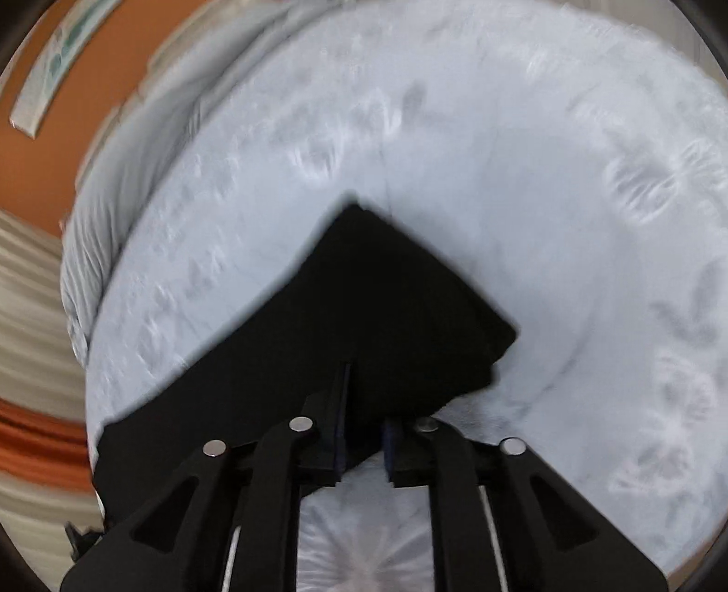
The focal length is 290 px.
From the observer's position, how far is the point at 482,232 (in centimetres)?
12.2

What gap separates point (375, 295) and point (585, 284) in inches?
3.75

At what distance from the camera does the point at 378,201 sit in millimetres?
161

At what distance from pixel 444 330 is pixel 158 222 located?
0.607m

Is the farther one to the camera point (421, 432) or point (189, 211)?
point (189, 211)

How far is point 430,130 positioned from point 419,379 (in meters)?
0.150

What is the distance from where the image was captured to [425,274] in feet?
0.408

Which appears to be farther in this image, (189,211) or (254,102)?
(254,102)

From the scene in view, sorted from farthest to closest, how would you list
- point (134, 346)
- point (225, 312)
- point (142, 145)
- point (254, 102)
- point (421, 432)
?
point (142, 145), point (254, 102), point (134, 346), point (225, 312), point (421, 432)

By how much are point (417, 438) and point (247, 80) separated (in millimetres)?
891

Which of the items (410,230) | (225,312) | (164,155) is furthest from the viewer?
(164,155)

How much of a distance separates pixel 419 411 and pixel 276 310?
0.341 feet

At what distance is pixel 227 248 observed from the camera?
9.40 inches

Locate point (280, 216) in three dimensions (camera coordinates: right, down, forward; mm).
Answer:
(-65, -62, 209)

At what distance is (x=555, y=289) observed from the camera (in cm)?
9.7

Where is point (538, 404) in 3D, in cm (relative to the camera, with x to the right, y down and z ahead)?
(6.8, 4.2, 9.0)

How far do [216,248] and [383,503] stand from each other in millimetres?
257

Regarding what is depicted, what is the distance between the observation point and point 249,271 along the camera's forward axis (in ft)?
0.678

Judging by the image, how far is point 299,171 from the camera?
217mm

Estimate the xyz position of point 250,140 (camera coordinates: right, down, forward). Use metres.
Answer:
(-0.154, -0.210, 0.321)

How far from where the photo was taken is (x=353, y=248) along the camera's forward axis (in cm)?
14.7

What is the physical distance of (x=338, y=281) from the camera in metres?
0.145

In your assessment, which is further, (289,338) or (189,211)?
(189,211)
